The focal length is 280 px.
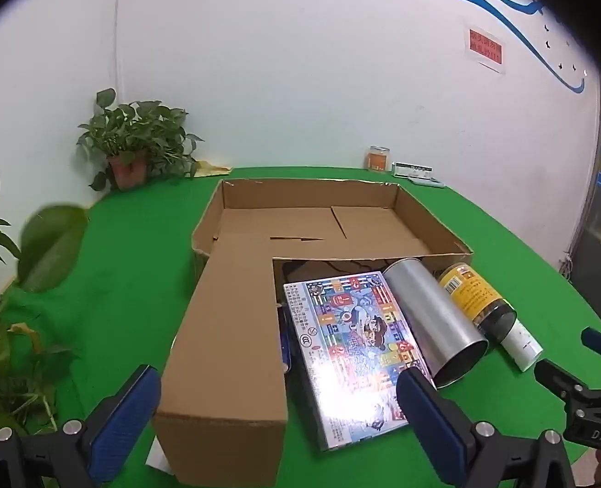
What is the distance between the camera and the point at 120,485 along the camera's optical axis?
0.146 meters

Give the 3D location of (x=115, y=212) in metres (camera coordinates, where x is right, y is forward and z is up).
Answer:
(-0.550, 0.714, 0.113)

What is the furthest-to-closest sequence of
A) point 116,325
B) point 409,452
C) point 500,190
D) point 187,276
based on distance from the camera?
1. point 500,190
2. point 187,276
3. point 116,325
4. point 409,452

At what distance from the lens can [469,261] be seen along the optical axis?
0.410 metres

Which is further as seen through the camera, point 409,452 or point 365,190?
point 365,190

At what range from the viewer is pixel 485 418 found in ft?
0.776

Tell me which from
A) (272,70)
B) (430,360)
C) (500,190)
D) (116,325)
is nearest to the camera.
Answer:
(430,360)

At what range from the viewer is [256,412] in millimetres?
101

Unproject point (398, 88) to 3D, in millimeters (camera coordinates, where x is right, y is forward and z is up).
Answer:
(422, 1013, 673)

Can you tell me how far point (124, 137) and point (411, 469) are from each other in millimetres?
1062

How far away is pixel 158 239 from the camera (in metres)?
0.563

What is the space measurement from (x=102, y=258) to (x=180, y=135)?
638mm

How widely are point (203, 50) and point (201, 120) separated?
0.997 feet

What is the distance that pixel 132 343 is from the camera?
30.7cm

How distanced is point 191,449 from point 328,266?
29.1cm

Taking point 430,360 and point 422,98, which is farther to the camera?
point 422,98

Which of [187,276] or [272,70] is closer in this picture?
[187,276]

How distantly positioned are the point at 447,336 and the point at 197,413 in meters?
0.267

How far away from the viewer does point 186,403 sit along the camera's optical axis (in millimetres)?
99

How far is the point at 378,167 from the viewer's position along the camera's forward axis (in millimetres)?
1124

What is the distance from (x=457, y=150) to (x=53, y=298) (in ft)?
5.130

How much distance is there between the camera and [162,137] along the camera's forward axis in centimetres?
86.6

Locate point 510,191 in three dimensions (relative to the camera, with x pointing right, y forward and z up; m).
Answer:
(1.221, 1.287, 0.352)
